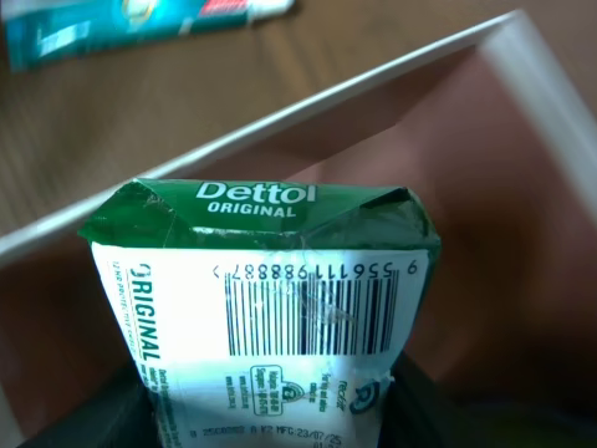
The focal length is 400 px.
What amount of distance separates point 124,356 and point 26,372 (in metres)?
0.04

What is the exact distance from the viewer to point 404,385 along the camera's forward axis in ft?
0.24

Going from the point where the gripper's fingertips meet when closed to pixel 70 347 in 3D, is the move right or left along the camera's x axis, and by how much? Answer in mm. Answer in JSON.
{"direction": "left", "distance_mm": 95}

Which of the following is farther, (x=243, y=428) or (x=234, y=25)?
(x=234, y=25)

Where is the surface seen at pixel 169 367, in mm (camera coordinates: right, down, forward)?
(-22, 24, 66)

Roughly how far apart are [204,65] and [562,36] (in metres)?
0.22

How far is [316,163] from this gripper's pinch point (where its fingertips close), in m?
0.14

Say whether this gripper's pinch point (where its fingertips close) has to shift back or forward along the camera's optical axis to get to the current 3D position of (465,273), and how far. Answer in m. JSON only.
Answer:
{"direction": "forward", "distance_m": 0.123}

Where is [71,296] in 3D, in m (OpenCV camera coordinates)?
(-0.103, 0.033, 0.176)

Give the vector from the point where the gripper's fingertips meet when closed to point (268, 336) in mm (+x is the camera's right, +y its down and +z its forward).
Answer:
(2, -17, -31)

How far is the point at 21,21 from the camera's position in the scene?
0.600 feet

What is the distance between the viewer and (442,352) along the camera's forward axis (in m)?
0.21

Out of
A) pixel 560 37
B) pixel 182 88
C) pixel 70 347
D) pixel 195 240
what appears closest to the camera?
pixel 195 240

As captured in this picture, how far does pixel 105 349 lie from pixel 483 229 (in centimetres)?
19.7

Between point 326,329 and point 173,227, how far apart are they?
2.8 cm

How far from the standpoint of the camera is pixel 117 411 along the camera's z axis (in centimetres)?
5.9

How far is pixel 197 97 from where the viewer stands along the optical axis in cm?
20.5

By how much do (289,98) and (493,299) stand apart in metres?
0.15

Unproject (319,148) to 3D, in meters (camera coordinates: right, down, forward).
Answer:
(0.010, -0.036, 0.194)

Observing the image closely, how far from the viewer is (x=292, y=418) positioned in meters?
0.07

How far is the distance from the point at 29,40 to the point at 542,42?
0.29 metres

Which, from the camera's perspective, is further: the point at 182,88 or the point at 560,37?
the point at 560,37

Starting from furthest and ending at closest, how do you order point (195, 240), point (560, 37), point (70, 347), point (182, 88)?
point (560, 37)
point (182, 88)
point (70, 347)
point (195, 240)

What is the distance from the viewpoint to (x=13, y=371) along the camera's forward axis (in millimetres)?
167

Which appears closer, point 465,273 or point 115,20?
point 115,20

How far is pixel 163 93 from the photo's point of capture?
0.20 meters

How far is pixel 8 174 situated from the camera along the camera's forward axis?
18.1 centimetres
